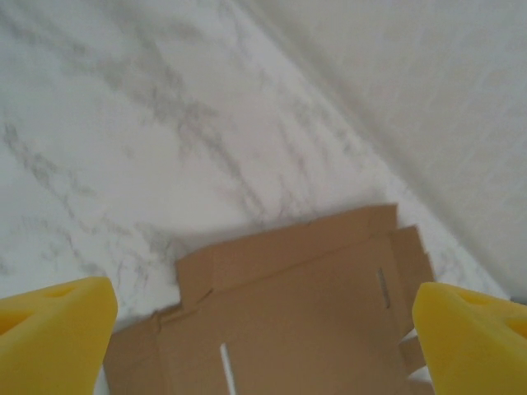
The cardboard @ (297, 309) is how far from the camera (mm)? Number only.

373

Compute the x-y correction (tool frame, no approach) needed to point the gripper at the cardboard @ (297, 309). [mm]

36 right, 225 down

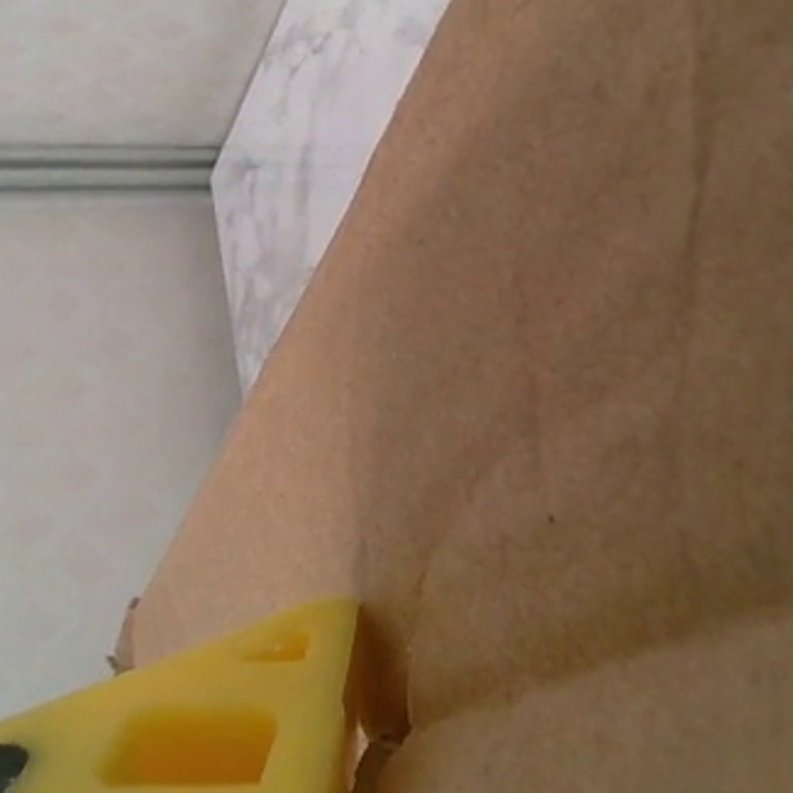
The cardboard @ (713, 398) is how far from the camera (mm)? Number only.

57

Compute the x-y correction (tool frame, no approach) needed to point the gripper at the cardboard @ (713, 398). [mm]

19 right, 41 up

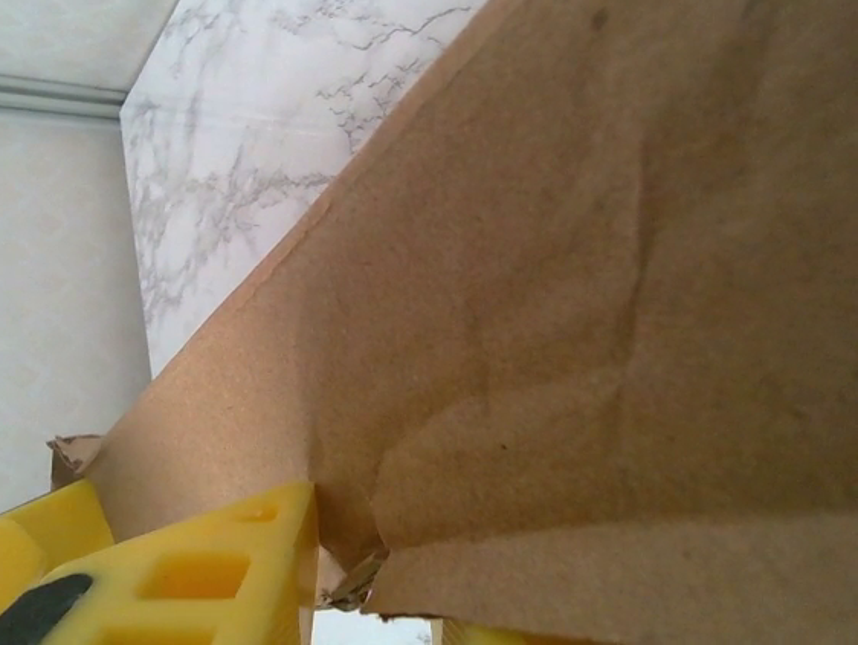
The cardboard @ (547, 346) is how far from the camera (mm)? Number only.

59

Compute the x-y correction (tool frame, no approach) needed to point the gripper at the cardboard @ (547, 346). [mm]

17 right, 41 up

